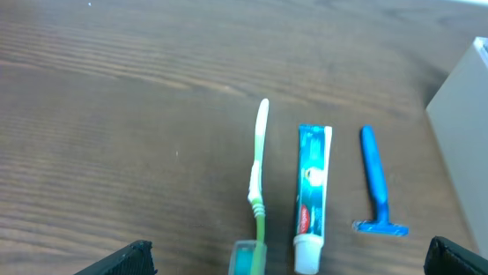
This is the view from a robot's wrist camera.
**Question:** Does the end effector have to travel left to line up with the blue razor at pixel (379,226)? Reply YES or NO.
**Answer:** NO

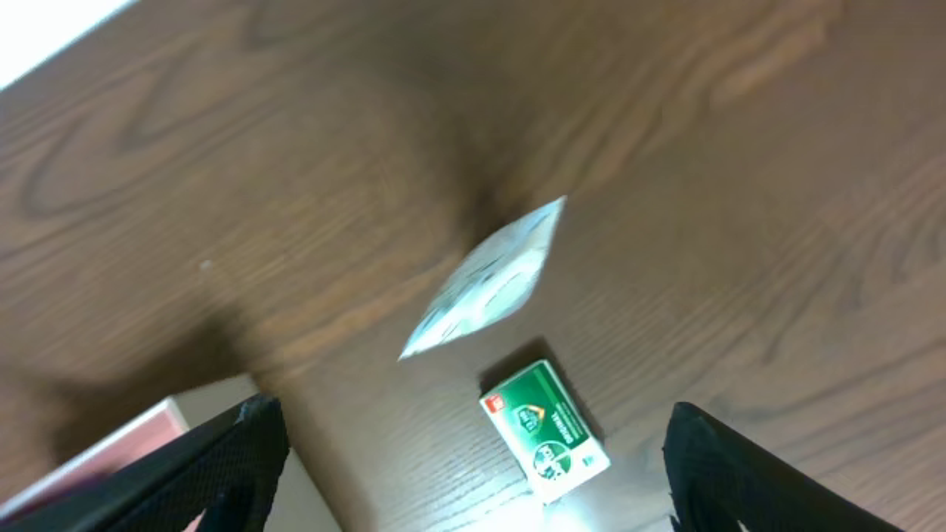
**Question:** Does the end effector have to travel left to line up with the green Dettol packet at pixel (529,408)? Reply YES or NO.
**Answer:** NO

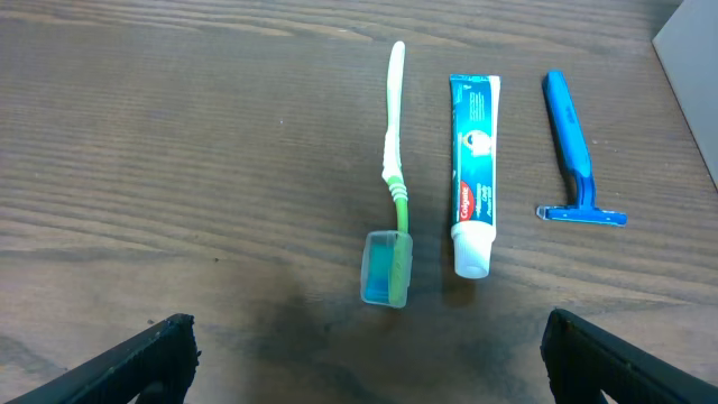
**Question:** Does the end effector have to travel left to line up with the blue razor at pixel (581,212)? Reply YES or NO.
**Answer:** NO

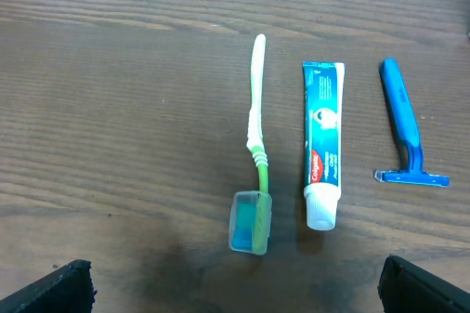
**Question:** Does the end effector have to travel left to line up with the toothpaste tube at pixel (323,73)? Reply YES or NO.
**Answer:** NO

